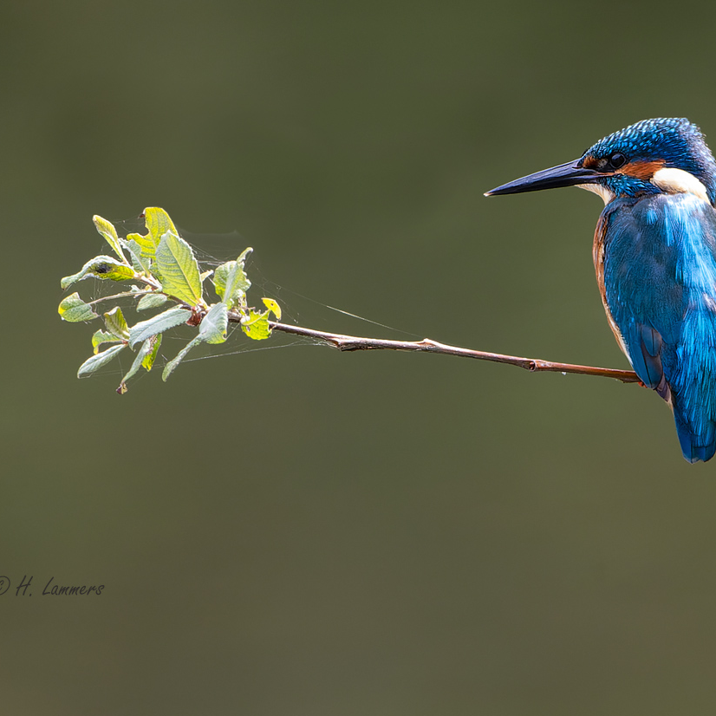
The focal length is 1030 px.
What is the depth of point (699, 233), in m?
0.441
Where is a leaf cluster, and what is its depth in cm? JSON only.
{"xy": [161, 288], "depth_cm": 34.1}
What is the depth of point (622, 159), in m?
0.481
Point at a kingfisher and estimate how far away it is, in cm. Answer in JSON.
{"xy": [667, 269], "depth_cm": 43.1}
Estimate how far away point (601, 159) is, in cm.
48.4
